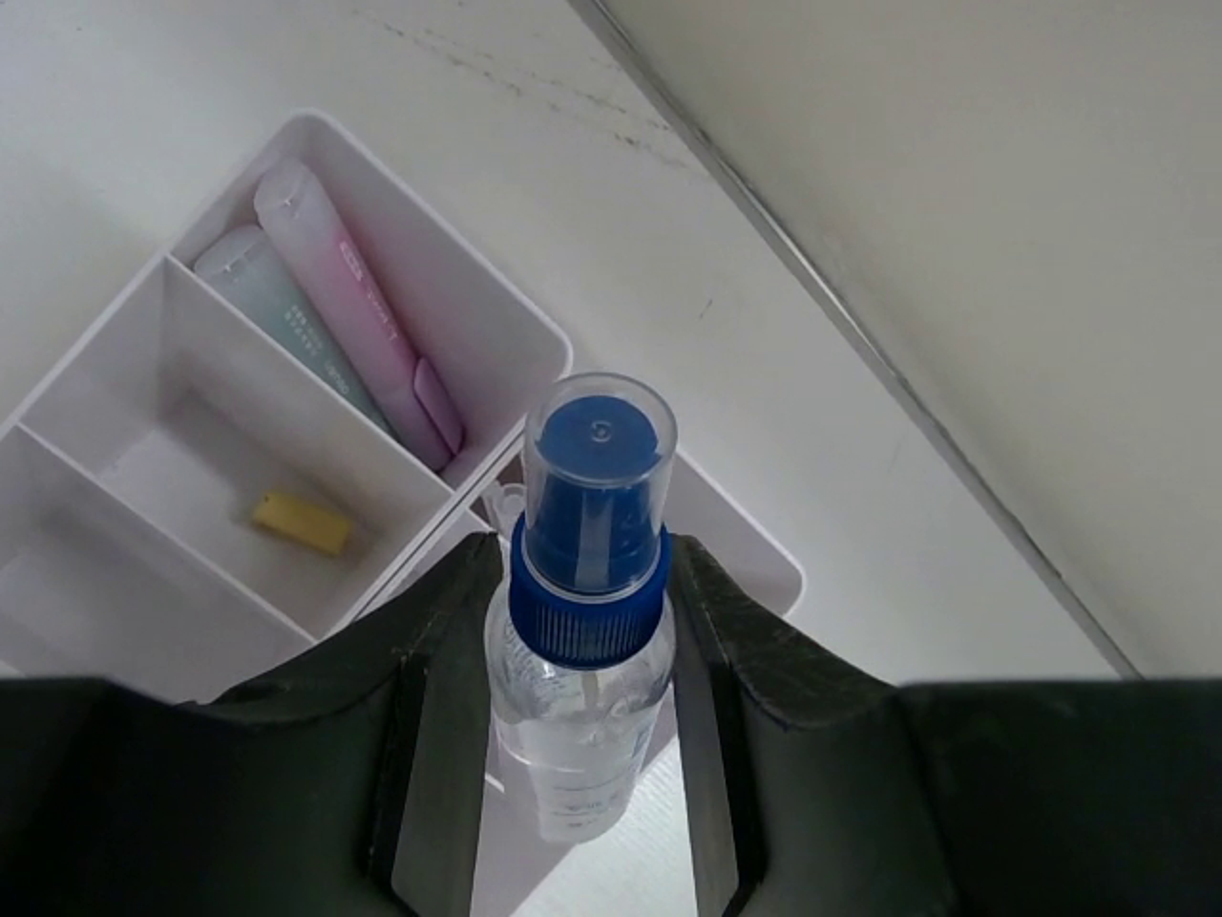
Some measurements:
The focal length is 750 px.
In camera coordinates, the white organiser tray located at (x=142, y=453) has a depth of 10in.
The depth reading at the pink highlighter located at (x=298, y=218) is 8in.
